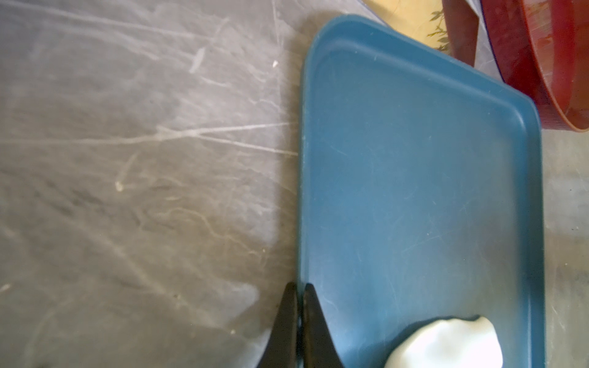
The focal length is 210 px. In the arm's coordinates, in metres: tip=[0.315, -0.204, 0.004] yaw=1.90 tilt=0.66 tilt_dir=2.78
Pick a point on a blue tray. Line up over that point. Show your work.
Blue tray: pixel (420, 235)
Going straight down, the gripper lands at: (294, 292)
Gap right in the image: about 0.089 m
Gap up in the image: about 0.016 m
Image right, in the arm's axes = (cos(yaw), sin(yaw)) = (cos(1.90), sin(1.90)) = (-0.323, 0.946)
Image up, in the arm's axes = (-sin(yaw), cos(yaw)) = (-0.946, -0.323)
Move = gap right * image right + gap up * image up = 0.089 * (-0.323, 0.946) + 0.016 * (-0.946, -0.323) = (-0.044, 0.079) m
Target = tip + move = (0.315, -0.204) + (-0.044, 0.079) = (0.271, -0.125) m
Length of the move = sqrt((-0.044)^2 + 0.079^2) = 0.090 m
Lined up before moving (within 0.02 m)? 0.090 >= 0.02, so no
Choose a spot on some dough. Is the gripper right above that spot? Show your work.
Dough: pixel (455, 343)
Going straight down, the gripper lands at: (294, 292)
Gap right in the image: about 0.115 m
Gap up in the image: about -0.053 m
Image right, in the arm's axes = (cos(yaw), sin(yaw)) = (cos(1.90), sin(1.90)) = (-0.323, 0.946)
Image up, in the arm's axes = (-sin(yaw), cos(yaw)) = (-0.946, -0.323)
Move = gap right * image right + gap up * image up = 0.115 * (-0.323, 0.946) + (-0.053) * (-0.946, -0.323) = (0.013, 0.126) m
Target = tip + move = (0.315, -0.204) + (0.013, 0.126) = (0.328, -0.078) m
Length of the move = sqrt(0.013^2 + 0.126^2) = 0.127 m
Lined up (within 0.02 m)? 0.127 >= 0.02, so no
